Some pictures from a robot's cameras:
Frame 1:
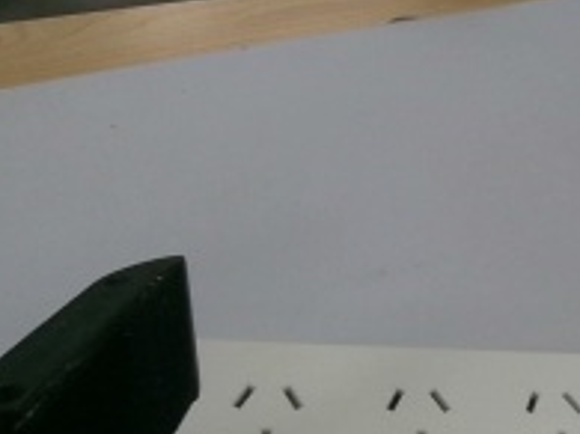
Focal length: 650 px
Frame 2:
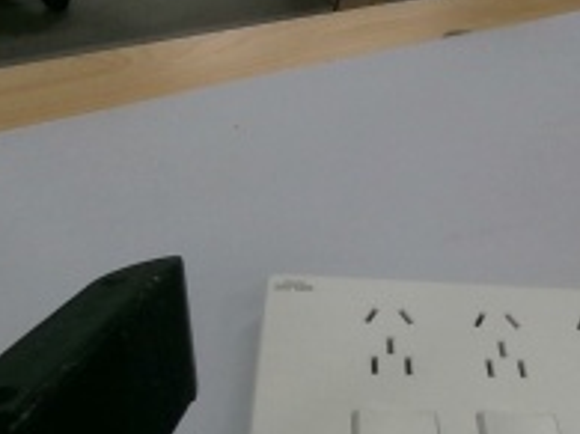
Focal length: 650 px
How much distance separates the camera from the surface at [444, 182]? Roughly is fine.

About 35 cm.

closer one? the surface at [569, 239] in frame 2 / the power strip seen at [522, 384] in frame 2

The power strip seen at [522, 384] in frame 2.

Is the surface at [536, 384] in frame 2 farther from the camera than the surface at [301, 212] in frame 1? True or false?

False.

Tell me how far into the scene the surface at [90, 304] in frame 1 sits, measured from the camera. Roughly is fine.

About 9 cm.

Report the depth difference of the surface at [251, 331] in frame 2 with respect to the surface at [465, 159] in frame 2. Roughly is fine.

About -9 cm.

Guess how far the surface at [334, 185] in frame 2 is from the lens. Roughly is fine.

About 35 cm.

